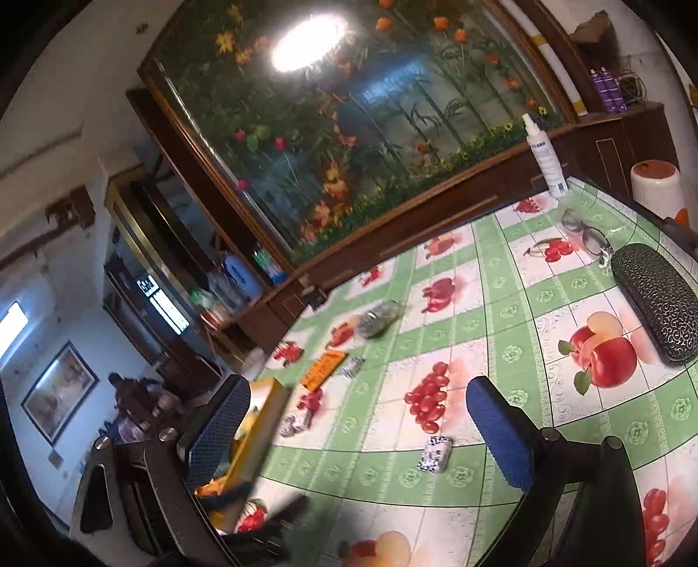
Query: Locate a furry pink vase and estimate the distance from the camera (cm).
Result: can't see any furry pink vase
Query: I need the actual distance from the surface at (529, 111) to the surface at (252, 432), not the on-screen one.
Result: 149.1 cm
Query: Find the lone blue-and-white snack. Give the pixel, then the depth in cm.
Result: (433, 454), 19.6 cm
